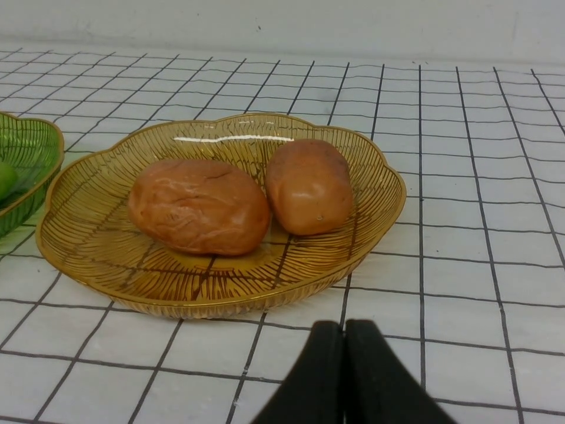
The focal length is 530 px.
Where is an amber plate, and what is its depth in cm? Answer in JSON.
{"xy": [92, 247], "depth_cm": 37.4}
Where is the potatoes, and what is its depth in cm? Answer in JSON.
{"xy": [198, 206], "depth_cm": 33.5}
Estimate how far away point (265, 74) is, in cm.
68.2
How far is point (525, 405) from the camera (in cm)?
27.7
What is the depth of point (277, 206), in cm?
35.7
